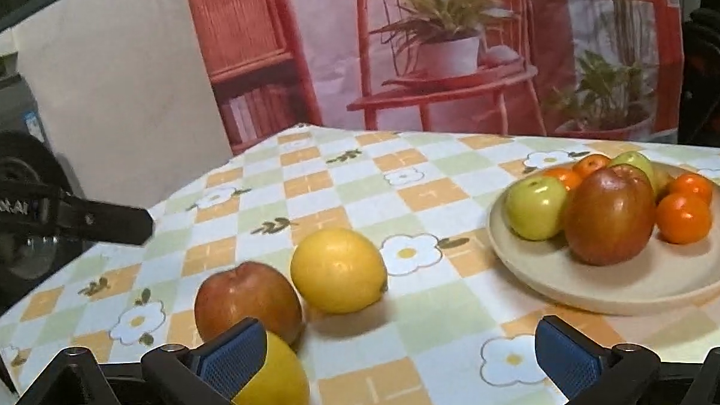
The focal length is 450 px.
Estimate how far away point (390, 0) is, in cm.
86.5
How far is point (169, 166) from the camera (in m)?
1.197
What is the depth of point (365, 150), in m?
0.573
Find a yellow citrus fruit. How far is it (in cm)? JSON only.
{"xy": [273, 396], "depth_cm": 18.5}
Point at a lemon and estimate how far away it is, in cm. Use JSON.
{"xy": [336, 269], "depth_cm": 26.2}
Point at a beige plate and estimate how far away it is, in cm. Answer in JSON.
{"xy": [666, 277], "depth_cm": 24.7}
